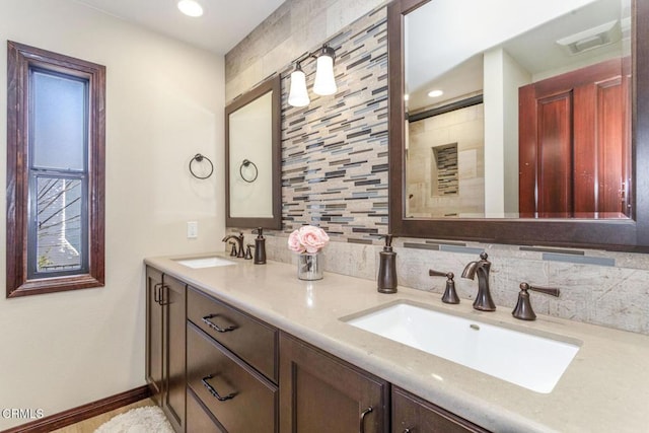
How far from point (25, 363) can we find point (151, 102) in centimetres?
169

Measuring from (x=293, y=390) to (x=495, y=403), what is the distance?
0.55m

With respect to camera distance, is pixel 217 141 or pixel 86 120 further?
pixel 217 141

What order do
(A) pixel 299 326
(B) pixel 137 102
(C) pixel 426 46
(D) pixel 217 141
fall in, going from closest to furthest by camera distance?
1. (A) pixel 299 326
2. (C) pixel 426 46
3. (B) pixel 137 102
4. (D) pixel 217 141

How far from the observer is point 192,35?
2219 millimetres

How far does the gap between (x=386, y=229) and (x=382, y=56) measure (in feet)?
2.42

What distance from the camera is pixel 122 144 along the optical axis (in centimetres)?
202

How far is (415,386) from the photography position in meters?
0.58

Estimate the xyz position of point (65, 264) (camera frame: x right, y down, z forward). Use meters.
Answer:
(-1.54, 0.28, 1.88)

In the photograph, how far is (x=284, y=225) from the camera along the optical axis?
1909 mm

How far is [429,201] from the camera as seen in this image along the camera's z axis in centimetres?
121

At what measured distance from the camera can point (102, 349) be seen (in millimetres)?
1942

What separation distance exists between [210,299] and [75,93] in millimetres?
1622

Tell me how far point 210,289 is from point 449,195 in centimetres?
101

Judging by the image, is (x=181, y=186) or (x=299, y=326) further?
(x=181, y=186)

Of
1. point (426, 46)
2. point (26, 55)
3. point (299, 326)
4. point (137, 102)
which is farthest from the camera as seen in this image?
point (137, 102)

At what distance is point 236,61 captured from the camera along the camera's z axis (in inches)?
93.5

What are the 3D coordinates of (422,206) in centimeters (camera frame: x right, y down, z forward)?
(38, -4, 122)

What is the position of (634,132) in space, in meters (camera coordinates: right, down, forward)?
(0.78, -0.21, 0.79)

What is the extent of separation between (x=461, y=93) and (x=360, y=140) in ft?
1.52

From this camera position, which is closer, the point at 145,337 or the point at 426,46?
the point at 426,46

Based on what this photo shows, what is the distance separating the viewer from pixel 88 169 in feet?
6.30

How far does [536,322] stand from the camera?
874 millimetres
